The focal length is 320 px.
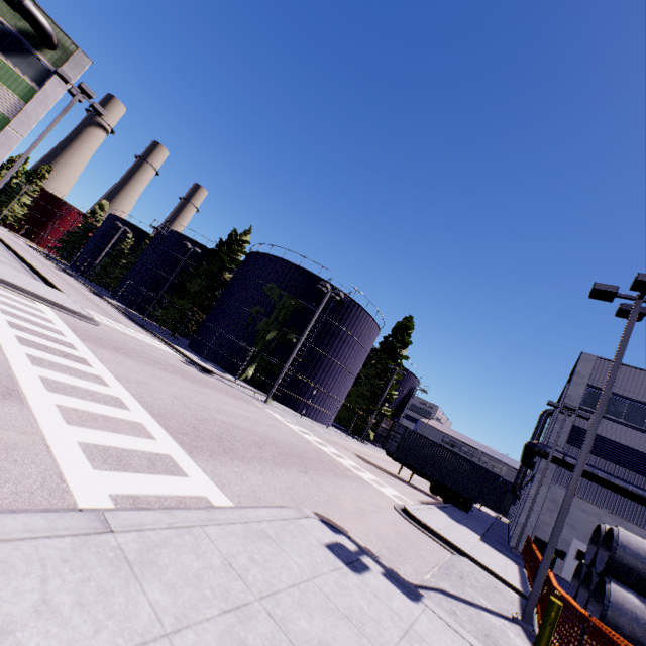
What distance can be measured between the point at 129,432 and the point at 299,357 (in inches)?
927

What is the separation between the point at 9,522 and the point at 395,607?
17.7 ft

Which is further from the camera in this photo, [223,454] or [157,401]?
[157,401]

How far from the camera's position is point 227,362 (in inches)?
1168

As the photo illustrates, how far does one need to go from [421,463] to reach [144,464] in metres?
23.6

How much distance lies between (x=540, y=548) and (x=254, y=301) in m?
28.2

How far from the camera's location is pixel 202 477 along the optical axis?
6547mm

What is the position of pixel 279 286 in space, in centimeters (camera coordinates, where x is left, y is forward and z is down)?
(424, 3122, -356)

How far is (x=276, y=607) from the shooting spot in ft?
12.2

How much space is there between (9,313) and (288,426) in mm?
13986

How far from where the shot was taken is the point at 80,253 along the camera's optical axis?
186ft

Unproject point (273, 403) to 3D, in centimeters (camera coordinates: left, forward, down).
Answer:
(412, 2666, 662)

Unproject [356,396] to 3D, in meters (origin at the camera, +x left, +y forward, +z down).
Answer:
(-4.43, 42.34, 9.59)

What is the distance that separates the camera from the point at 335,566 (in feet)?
17.8

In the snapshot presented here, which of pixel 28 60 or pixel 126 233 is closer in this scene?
pixel 28 60

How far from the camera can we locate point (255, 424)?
1486 centimetres

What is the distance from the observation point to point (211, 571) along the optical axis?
369 centimetres

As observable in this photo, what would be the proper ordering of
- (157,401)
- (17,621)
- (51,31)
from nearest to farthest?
(17,621), (157,401), (51,31)

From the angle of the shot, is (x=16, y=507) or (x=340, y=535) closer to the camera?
(x=16, y=507)

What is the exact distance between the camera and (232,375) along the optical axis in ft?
93.5

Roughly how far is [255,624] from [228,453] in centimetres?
588

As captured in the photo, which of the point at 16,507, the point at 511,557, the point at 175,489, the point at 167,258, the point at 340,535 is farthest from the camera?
the point at 167,258

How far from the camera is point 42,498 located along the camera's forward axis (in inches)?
148
